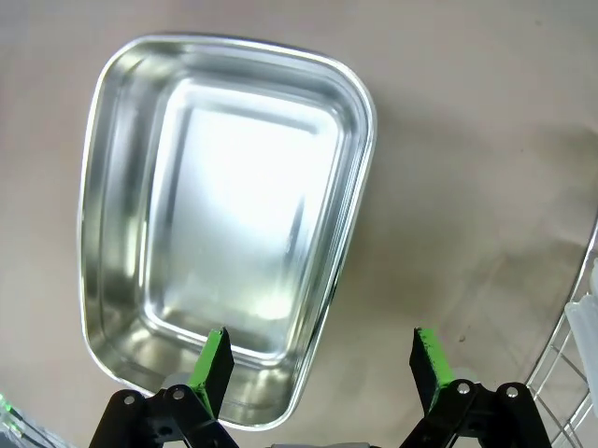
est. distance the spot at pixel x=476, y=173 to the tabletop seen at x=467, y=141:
0.018 m
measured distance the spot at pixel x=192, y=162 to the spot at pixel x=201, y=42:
0.075 m
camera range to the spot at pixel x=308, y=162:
0.178 m
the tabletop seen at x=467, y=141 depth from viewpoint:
0.167 m
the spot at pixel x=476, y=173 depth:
0.170 m
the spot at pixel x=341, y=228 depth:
0.170 m
